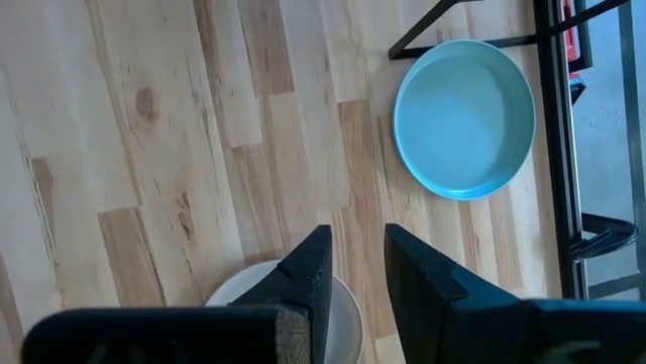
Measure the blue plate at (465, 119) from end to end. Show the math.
Actual size ≈ 18.8 cm
Edge pixels: (464, 39), (464, 199)
Size in the image = 199 - 39 = 160 px
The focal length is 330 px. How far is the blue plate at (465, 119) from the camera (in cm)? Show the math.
Distance = focal length * actual size / size in the image = 330 * 18.8 / 160 = 38.8 cm
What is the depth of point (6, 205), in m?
0.313
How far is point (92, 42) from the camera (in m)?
0.317
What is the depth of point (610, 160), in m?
1.532
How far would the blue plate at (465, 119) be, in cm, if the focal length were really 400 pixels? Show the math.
Distance = focal length * actual size / size in the image = 400 * 18.8 / 160 = 47.0 cm
